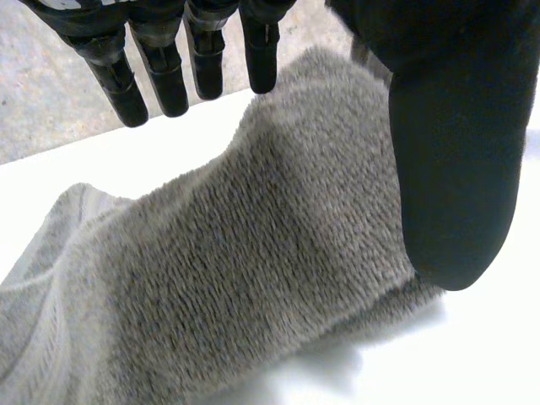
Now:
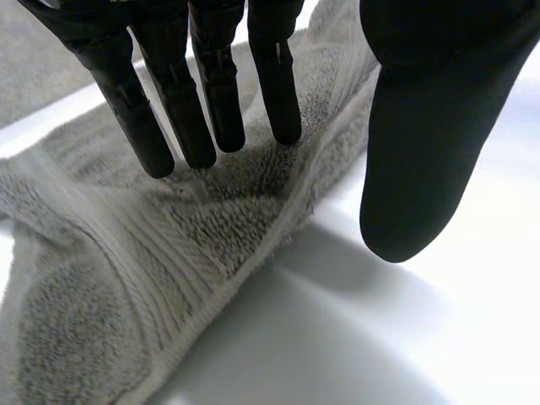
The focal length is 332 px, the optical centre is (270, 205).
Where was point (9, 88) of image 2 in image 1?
[22, 129]
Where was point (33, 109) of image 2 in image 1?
[39, 150]
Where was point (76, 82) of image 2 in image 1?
[86, 131]
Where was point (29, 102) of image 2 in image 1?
[38, 143]
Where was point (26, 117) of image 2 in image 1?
[31, 157]
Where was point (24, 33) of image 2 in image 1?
[48, 84]
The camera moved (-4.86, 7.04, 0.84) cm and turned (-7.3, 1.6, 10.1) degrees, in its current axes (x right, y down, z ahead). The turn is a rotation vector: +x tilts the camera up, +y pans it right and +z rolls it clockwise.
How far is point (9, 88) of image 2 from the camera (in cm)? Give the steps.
Same point in image 1: (22, 129)
Lens distortion: small
Corrected for the turn = (22, 129) rotated by (7.3, -1.6, -10.1) degrees = (-14, 130)
Shift in y = 130 - 88 = 42 px
Pixels from centre = 130 - 205 = -75 px
Depth = (focal length * move down - pixels from centre * move ahead) / shift = (332 * 7.04 - (-75) * 0.84) / 42 = (2337.28 - (-63)) / 42 = 2400.28 / 42 = 57.1 cm
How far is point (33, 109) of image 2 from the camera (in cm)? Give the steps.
Same point in image 1: (39, 150)
Lens distortion: small
Corrected for the turn = (39, 150) rotated by (7.3, -1.6, -10.1) degrees = (9, 149)
Shift in y = 149 - 109 = 40 px
Pixels from centre = 149 - 205 = -56 px
Depth = (focal length * move down - pixels from centre * move ahead) / shift = (332 * 7.04 - (-56) * 0.84) / 40 = (2337.28 - (-47.04)) / 40 = 2384.32 / 40 = 59.6 cm
